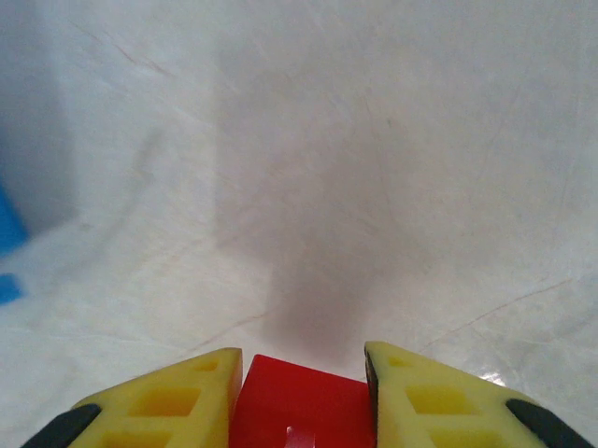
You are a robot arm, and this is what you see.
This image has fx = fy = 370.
How do the spot at x=388, y=375 and the spot at x=353, y=235 compare, which is closer to the camera?
The spot at x=388, y=375.
How do the spot at x=367, y=305 and the spot at x=490, y=407 compare, which is closer to the camera?
The spot at x=490, y=407.
How do the small red brick at x=304, y=405 and the spot at x=116, y=292 compare, which is closer to the camera?
The small red brick at x=304, y=405.
Quick check: how far is the small red brick at x=304, y=405 from the spot at x=490, y=407, in cm?
About 3.6 cm.
What depth would a depth sensor at the camera report for the spot at x=170, y=135, in cm?
About 11.8 cm.
Estimate the distance between the camera and the spot at x=395, y=306. Use cm.
About 11.6 cm.
dist the spot at x=395, y=306 to the spot at x=116, y=292, in cm?
About 9.8 cm.
